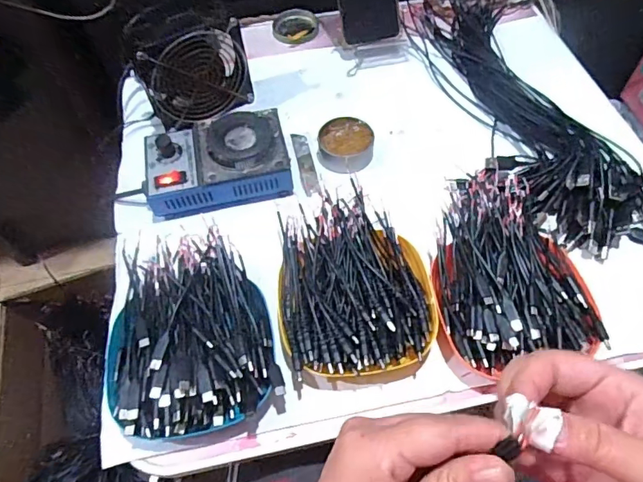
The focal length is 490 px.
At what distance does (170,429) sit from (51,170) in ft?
3.149

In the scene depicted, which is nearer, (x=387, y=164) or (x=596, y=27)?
(x=387, y=164)

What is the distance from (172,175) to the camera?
51.5cm

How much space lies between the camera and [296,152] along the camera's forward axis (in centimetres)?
57.8

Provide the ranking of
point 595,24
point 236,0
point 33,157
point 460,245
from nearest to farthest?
point 460,245 → point 236,0 → point 595,24 → point 33,157

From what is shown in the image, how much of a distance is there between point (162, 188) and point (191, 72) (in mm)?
146

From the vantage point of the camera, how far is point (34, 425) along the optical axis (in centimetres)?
82.0

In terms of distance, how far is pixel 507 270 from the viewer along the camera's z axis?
0.418 m

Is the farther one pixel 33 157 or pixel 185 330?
pixel 33 157

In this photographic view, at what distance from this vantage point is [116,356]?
16.64 inches

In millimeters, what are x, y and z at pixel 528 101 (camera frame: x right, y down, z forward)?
(252, -169, 581)

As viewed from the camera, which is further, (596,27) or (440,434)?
(596,27)

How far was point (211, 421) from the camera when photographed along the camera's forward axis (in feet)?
1.287

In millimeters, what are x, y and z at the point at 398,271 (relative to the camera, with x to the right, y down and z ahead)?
(71, 28, 443)

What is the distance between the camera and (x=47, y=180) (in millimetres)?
1150

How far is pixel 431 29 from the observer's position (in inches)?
26.64

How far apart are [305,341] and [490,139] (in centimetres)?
33.6

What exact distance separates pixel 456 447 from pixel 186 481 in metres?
0.511

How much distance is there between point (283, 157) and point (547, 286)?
0.288 meters

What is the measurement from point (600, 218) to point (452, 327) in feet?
0.658

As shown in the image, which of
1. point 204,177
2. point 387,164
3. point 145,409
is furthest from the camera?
point 387,164

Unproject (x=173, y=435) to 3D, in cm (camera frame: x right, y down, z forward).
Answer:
(-11.4, 15.0, 38.3)

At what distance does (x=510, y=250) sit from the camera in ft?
1.395
